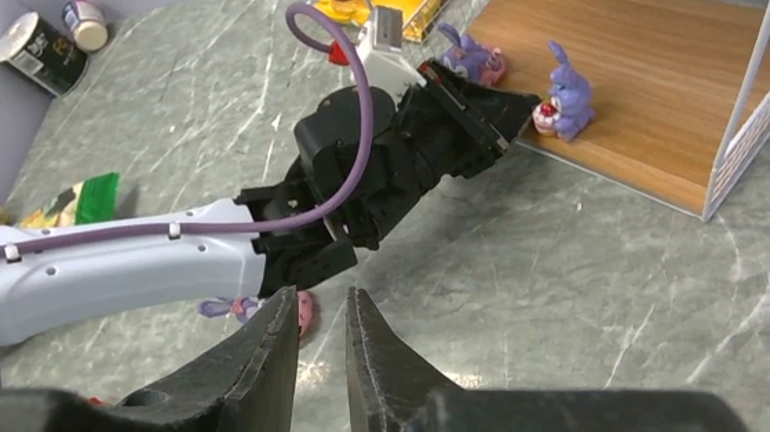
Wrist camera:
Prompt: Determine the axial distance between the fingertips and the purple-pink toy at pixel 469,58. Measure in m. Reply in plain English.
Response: 0.359 m from the fingertips.

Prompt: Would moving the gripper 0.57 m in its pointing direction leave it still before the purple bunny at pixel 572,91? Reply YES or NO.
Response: NO

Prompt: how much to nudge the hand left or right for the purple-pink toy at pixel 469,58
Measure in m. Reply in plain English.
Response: For the purple-pink toy at pixel 469,58: 0.120 m to the right.

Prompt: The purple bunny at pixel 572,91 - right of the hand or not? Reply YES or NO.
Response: YES

